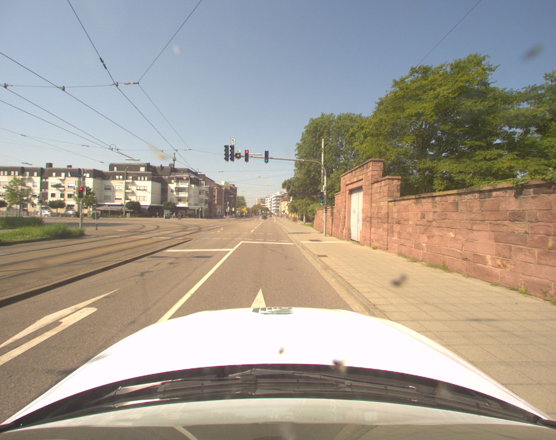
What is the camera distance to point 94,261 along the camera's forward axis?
25.0ft

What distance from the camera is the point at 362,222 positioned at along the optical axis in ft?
39.3

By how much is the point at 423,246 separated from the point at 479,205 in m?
2.26

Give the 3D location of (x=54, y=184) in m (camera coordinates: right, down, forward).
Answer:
(-58.77, -9.28, 62.12)

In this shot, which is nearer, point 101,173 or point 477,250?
point 477,250

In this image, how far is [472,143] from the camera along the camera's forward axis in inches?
565

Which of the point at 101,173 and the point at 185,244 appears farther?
the point at 101,173

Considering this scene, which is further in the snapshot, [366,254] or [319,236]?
[319,236]

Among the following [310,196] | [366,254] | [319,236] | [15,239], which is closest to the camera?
[366,254]

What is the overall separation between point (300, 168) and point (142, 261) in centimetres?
2141

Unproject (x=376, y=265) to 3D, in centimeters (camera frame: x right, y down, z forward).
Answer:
(272, 123, 695)

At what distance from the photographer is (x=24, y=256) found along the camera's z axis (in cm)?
795

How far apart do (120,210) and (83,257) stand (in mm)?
65876

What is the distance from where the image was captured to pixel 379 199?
10.1 meters

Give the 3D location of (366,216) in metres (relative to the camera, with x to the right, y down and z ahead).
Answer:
(4.03, -0.14, 11.46)

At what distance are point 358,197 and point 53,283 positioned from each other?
1254cm

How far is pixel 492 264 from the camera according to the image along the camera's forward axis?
5115 millimetres

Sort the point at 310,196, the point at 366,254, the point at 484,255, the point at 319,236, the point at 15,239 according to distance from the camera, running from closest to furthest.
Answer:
1. the point at 484,255
2. the point at 366,254
3. the point at 15,239
4. the point at 319,236
5. the point at 310,196

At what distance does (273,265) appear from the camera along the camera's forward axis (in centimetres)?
737

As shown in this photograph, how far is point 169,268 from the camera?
6.92 m

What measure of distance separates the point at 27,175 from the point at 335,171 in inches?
3177

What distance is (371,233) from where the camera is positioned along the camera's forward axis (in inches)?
431

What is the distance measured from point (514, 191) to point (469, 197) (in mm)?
1021
